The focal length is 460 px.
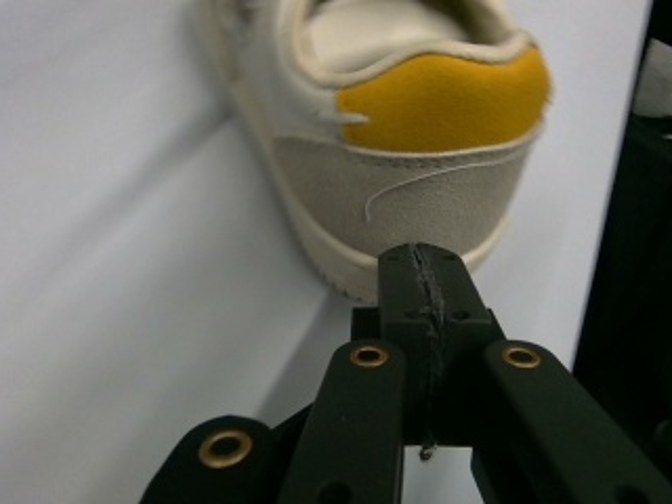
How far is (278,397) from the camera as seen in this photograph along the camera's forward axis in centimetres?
12.2

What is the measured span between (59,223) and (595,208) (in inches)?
7.10

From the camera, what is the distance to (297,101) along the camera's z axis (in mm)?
115

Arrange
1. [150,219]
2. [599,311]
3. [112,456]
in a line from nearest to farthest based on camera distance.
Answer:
[112,456]
[150,219]
[599,311]

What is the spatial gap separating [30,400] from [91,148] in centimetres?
8.0

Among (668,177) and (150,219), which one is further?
(668,177)

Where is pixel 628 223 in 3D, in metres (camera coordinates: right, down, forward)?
(0.184, -0.018, 0.270)

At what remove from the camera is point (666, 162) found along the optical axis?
27.7cm

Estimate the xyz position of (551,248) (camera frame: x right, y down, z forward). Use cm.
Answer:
(7.5, -0.1, 15.3)

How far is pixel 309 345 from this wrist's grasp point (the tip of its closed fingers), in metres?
0.037

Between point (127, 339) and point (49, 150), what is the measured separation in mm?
71

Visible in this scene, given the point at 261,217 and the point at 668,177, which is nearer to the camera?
the point at 261,217

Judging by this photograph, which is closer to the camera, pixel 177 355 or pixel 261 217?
pixel 177 355

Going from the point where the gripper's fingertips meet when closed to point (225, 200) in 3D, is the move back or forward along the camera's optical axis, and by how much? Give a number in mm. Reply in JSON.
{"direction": "forward", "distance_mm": 38}

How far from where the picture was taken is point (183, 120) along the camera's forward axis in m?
0.165

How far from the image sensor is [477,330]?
0.250ft

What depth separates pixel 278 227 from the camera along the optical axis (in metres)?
0.148

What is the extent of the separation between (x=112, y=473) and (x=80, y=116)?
11.4cm

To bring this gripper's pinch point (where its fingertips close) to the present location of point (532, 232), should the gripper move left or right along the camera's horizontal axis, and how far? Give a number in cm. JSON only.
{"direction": "right", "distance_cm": 5.0}

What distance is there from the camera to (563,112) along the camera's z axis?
0.621ft

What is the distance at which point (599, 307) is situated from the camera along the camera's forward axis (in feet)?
0.866

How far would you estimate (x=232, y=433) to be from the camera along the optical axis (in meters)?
0.059

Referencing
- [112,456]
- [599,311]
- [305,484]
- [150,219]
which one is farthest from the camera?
[599,311]

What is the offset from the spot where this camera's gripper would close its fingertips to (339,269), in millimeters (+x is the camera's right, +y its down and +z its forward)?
(-19, -3, 13)

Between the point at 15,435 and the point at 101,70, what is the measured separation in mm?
124

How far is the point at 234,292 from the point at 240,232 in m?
0.021

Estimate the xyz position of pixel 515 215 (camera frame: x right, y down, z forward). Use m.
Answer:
(0.065, -0.013, 0.159)
